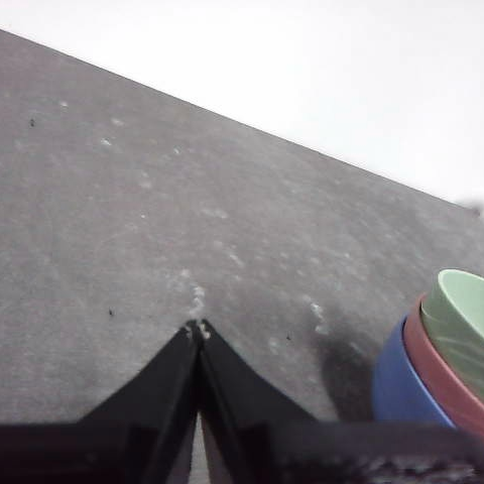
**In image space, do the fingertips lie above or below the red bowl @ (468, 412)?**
Above

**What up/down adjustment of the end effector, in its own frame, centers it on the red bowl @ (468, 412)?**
0.091 meters down

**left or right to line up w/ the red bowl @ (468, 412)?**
Right

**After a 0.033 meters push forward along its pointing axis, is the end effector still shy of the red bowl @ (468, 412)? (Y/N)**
Y

